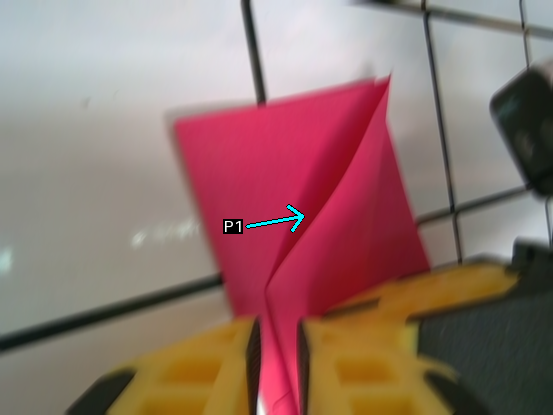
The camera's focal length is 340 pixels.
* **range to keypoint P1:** 12.3 centimeters.
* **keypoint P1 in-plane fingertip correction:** 0.8 centimeters to the right, 1.5 centimeters up.
